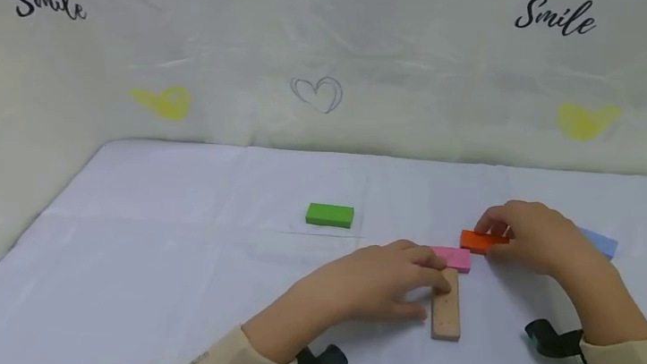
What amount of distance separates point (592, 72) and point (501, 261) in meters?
0.277

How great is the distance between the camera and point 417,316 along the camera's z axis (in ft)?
1.353

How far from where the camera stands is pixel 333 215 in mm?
572

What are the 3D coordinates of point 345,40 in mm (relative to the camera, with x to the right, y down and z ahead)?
(29, -205, 542)

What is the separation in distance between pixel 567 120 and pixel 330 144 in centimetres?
36.0

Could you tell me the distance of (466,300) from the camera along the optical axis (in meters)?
0.471

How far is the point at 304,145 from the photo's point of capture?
717 mm

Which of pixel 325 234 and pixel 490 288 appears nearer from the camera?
pixel 490 288

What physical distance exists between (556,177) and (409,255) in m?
0.318

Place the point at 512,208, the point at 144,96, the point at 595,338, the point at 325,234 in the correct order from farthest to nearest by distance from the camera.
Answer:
the point at 144,96 → the point at 325,234 → the point at 512,208 → the point at 595,338

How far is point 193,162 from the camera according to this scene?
2.217 ft

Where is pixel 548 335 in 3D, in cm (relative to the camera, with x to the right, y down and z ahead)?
(22.4, 17.0, 40.1)

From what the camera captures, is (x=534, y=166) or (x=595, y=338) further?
(x=534, y=166)

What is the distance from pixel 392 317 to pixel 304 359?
9.4 centimetres

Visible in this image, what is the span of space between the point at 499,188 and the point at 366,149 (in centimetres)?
22.1

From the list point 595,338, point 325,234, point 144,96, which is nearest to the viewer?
point 595,338

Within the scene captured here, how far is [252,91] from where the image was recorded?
0.647m

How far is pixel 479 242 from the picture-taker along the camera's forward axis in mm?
513

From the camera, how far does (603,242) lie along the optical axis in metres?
0.481

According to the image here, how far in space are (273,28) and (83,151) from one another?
384 mm

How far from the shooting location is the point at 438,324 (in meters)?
0.446

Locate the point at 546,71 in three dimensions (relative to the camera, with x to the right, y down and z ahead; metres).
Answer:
(0.276, -0.152, 0.487)

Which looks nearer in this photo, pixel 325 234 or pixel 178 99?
pixel 325 234
